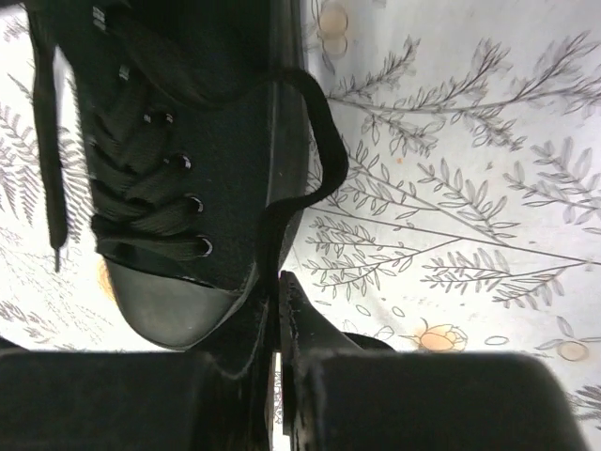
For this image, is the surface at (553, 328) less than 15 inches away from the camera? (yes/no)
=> Yes.
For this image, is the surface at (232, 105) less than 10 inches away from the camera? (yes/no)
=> Yes.
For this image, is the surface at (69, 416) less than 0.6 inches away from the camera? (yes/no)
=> No.
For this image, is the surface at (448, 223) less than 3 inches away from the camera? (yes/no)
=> No.
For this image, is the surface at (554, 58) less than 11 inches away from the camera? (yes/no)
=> Yes.
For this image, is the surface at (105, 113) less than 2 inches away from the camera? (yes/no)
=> No.
